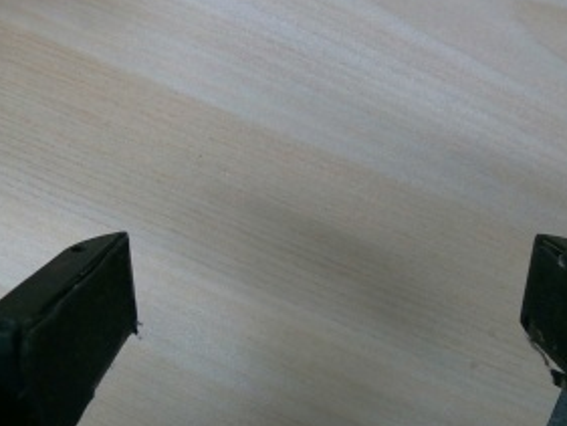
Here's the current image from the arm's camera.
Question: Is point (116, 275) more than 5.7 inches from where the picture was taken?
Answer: No

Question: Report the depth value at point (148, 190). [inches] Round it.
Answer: Approx. 6 inches

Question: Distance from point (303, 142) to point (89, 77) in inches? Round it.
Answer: Approx. 3 inches

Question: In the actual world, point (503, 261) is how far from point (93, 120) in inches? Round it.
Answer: Approx. 6 inches

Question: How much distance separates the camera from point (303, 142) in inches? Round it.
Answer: Approx. 6 inches

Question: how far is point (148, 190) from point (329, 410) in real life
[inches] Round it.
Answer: Approx. 4 inches

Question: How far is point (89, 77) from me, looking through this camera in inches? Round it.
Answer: Approx. 6 inches

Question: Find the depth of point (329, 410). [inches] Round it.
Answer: Approx. 5 inches

